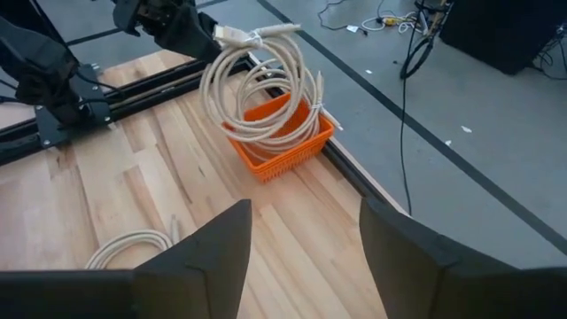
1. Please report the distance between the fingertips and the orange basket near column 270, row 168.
34.3cm.
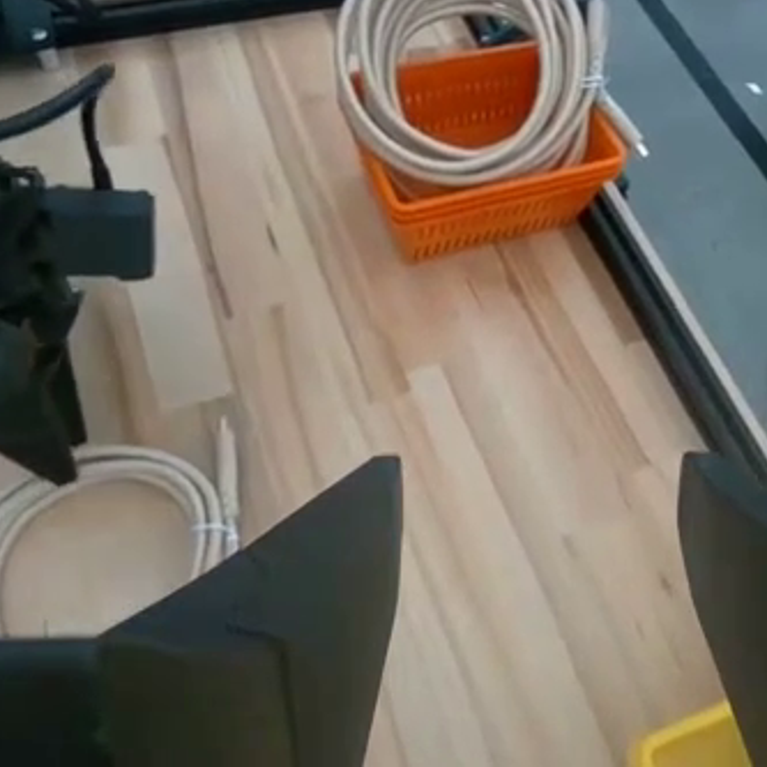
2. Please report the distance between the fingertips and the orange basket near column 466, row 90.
42.9cm.
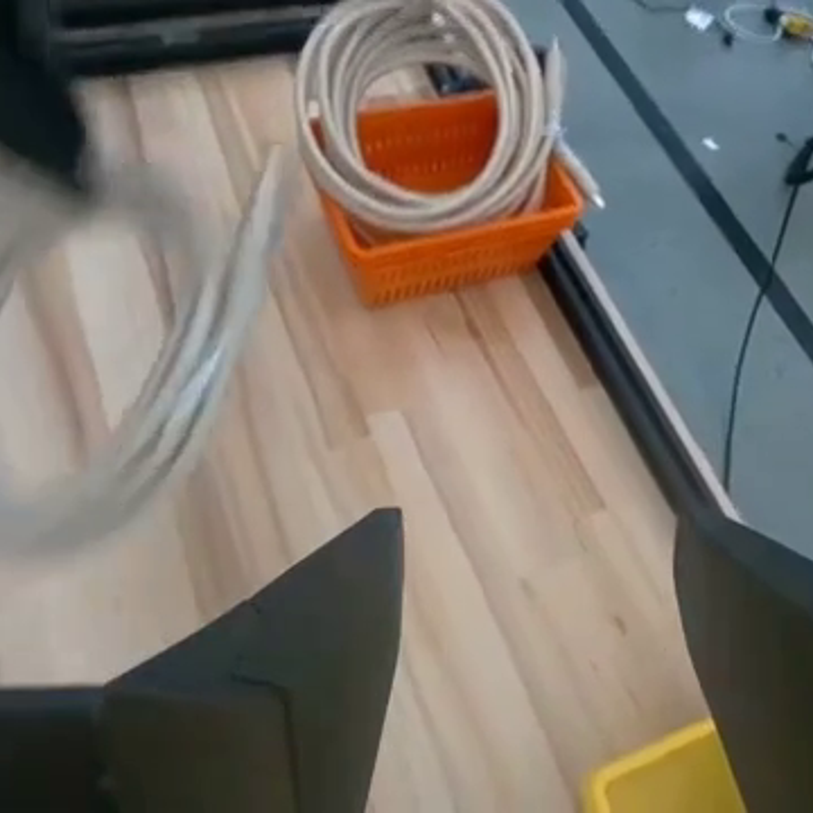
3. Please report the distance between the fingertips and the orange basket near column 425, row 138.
42.9cm.
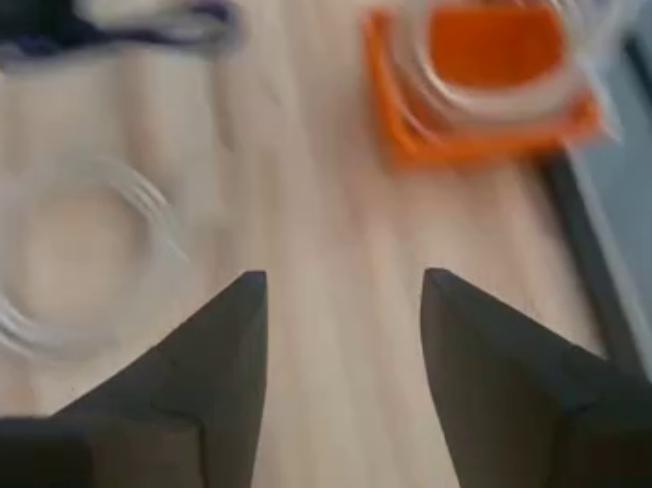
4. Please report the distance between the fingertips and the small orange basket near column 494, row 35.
41.7cm.
